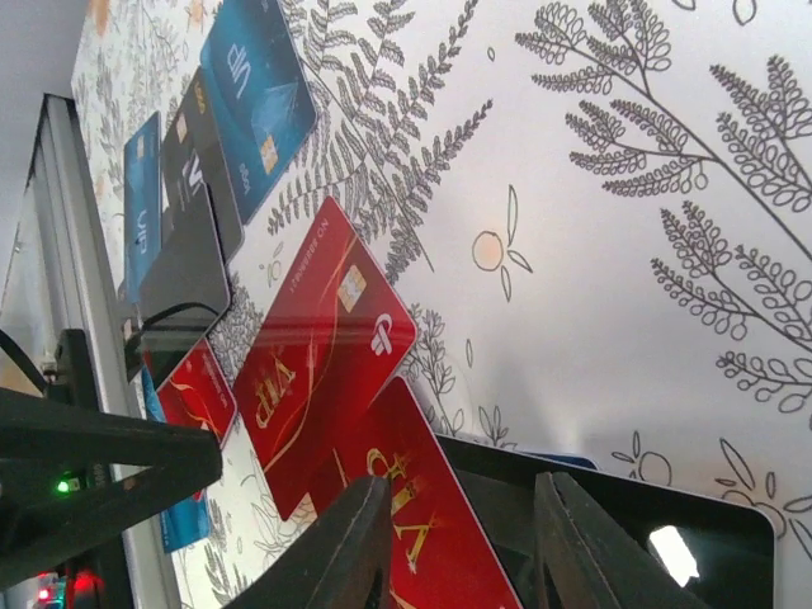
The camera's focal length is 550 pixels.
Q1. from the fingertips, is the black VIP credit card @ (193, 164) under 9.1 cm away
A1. No.

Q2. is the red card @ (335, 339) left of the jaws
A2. Yes.

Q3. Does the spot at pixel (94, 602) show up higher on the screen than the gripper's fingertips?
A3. No.

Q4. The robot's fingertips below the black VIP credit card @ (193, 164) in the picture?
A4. Yes.

